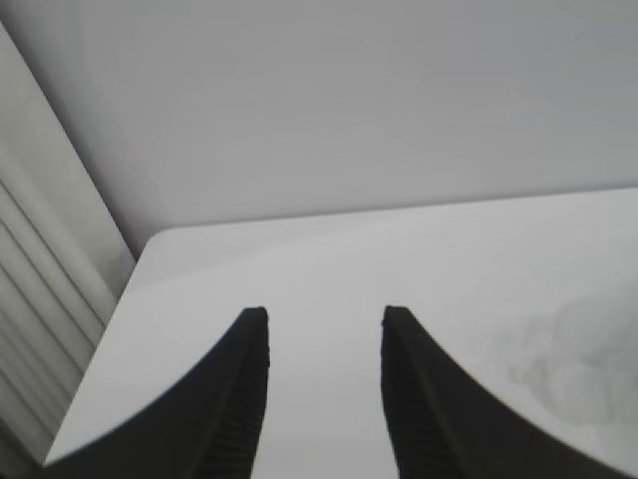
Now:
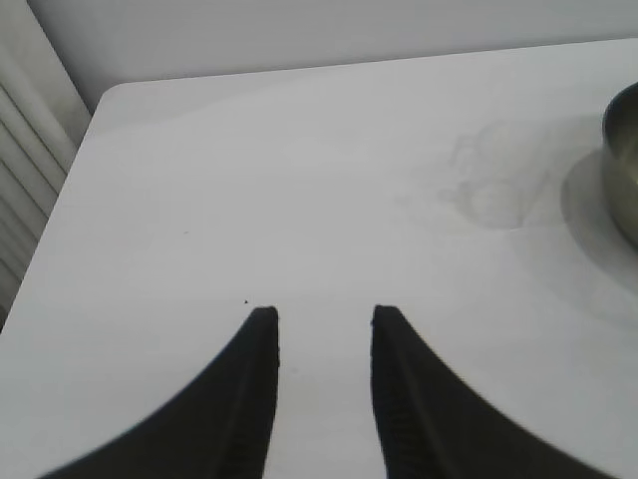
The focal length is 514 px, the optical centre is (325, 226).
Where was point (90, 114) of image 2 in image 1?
[135, 259]
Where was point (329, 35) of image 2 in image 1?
[378, 180]
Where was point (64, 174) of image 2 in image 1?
[102, 327]
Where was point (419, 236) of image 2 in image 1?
hidden
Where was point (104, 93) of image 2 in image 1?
[151, 237]
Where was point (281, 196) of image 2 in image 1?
[329, 368]
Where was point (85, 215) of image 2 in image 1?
[117, 386]
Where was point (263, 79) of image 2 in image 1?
[310, 225]
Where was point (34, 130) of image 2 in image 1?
[76, 285]
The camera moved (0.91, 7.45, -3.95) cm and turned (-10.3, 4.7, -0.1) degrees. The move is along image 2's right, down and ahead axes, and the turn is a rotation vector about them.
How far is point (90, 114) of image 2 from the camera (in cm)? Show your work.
Same point in image 1: (135, 259)
Lens distortion: small
Without the rotation = (135, 259) rotated by (10.3, -4.7, 0.1) degrees = (84, 165)
Parallax in y = 165 - 114 = 51 px
Pixels from centre = 165 - 226 = -61 px
Depth = (focal length × move down - pixels from centre × move ahead) / parallax = (514 × 7.45 - (-61) × (-3.95)) / 51 = (3829.3 - 240.95) / 51 = 3588.35 / 51 = 70.4 cm
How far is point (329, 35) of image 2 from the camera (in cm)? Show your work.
Same point in image 1: (378, 180)
Lens distortion: small
Without the rotation = (378, 180) rotated by (10.3, -4.7, 0.1) degrees = (337, 85)
Parallax in y = 85 - 35 = 50 px
Pixels from centre = 85 - 226 = -141 px
Depth = (focal length × move down - pixels from centre × move ahead) / parallax = (514 × 7.45 - (-141) × (-3.95)) / 50 = (3829.3 - 556.95) / 50 = 3272.35 / 50 = 65.4 cm
